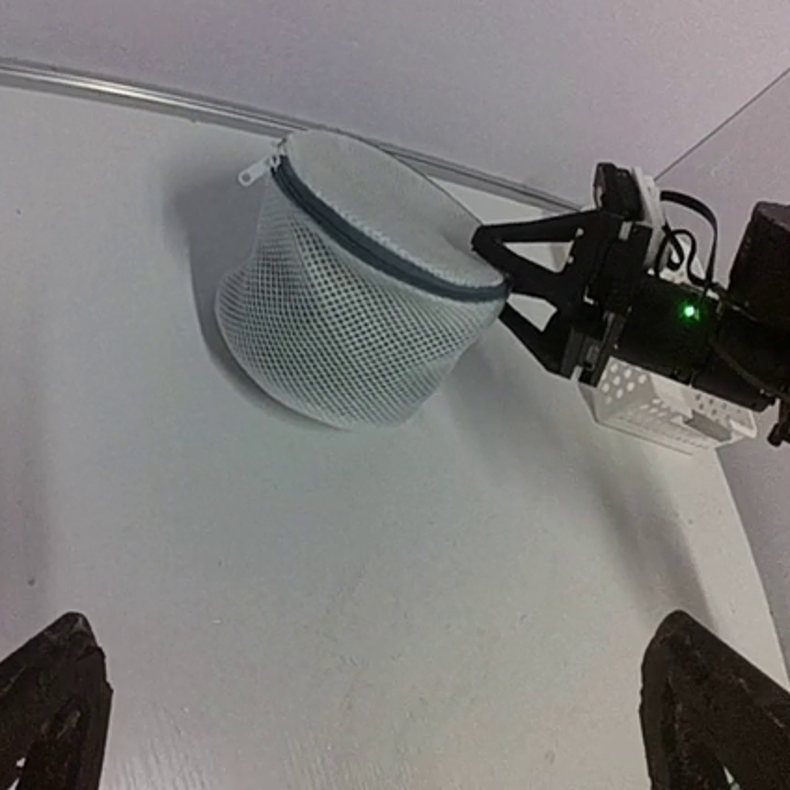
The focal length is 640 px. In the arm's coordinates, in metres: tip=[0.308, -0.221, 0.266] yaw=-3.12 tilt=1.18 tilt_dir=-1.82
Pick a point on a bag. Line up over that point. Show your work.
Bag: at (351, 295)
Where the gripper would land: (96, 696)
Error right in the picture ≈ 0.071 m
Error up in the picture ≈ 0.209 m
Picture right, in the arm's axes = (cos(yaw), sin(yaw)) = (cos(-3.12), sin(-3.12)) = (-1.000, -0.022)
Picture up, in the arm's axes = (-sin(yaw), cos(yaw)) = (0.022, -1.000)
Move = error right · picture right + error up · picture up = 0.071 · (-1.000, -0.022) + 0.209 · (0.022, -1.000) = (-0.066, -0.211) m
Target = tip + move = (0.308, -0.221) + (-0.066, -0.211) = (0.242, -0.432) m
Length of the move = √((-0.066)² + (-0.211)²) = 0.221 m
Lined up before the move (within 0.02 m)? 0.221 ≥ 0.02, so no
